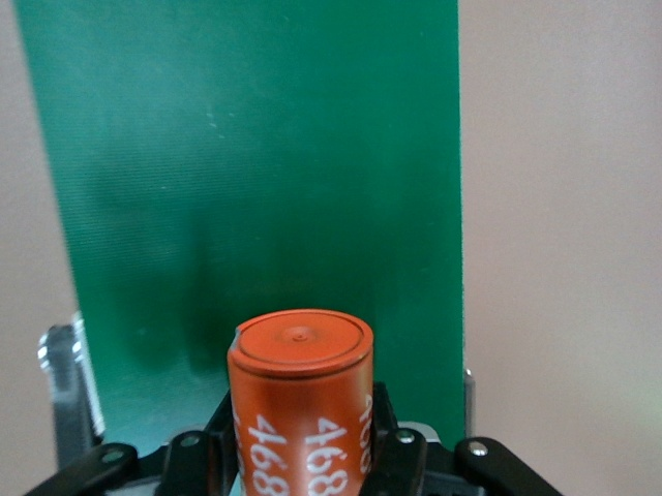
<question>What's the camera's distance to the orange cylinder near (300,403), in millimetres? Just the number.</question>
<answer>106</answer>
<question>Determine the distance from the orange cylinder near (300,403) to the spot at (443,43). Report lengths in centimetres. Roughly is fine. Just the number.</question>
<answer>14</answer>
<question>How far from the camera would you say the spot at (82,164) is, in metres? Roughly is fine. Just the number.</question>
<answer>0.13</answer>
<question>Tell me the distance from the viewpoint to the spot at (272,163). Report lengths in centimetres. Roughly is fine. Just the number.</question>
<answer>15</answer>
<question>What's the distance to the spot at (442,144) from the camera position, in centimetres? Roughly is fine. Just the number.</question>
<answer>16</answer>
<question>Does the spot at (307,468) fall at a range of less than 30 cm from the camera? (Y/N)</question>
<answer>Y.</answer>
